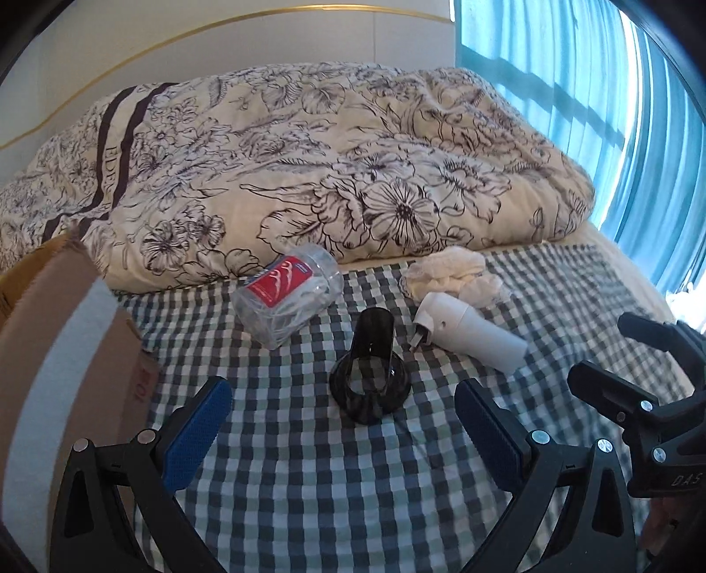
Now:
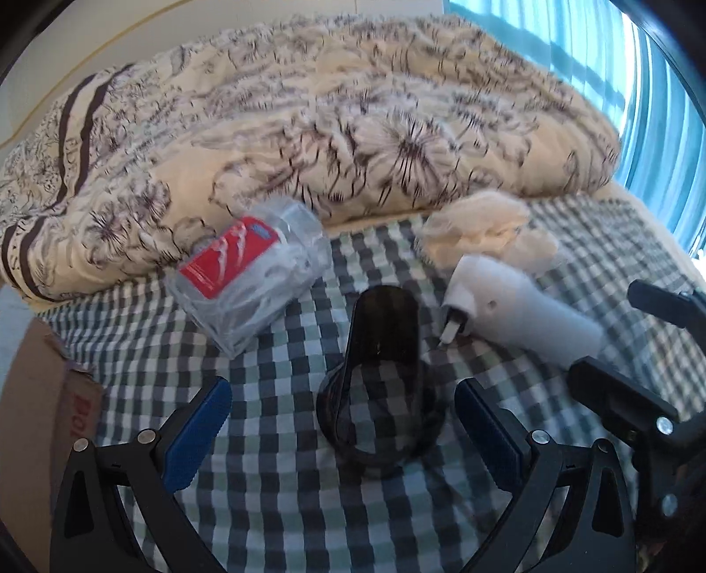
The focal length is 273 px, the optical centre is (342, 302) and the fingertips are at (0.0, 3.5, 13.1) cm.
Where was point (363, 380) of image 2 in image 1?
[359, 367]
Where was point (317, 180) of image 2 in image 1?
[336, 232]
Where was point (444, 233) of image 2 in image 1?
[420, 276]
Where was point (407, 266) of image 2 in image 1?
[394, 297]
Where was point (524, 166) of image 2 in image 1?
[493, 223]
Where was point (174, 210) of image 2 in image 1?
[228, 240]
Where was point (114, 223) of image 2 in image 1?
[173, 241]
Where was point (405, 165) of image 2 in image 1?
[399, 224]
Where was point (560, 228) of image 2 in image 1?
[517, 272]
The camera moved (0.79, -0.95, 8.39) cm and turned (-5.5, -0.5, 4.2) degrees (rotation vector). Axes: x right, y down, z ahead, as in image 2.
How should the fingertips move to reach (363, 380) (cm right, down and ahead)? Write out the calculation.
Match in image 1: (359, 367)
Lens distortion: small
Corrected for the turn = (359, 367) rotated by (5.5, 0.5, -4.2) degrees = (365, 338)
Disparity in y = 338 − 380 = -42 px
Pixels from centre = 338 − 302 = 36 px
Depth = (focal length × move down − pixels from centre × move ahead) / disparity = (273 × (-0.95) − 36 × 8.39) / (-42) = (-259.35 − 302.04) / (-42) = -561.39 / (-42) = 13.4 cm
Right of the camera ≈ 1.1 cm
Down from the camera ≈ 4.0 cm
Offset = (right, down, depth) − fingertips = (1.1, 4.0, 13.4) − (0.0, 3.5, 13.1) = (1.1, 0.5, 0.3) cm
Between the fingers? yes
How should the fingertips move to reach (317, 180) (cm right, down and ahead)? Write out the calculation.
Match in image 1: (336, 232)
Lens distortion: too large to triangulate
Estimated depth ≈ 18.5 cm
Right of the camera ≈ -1.8 cm
Down from the camera ≈ -8.9 cm
Offset = (right, down, depth) − fingertips = (-1.8, -8.9, 18.5) − (0.0, 3.5, 13.1) = (-1.8, -12.4, 5.4) cm
Between the fingers? no
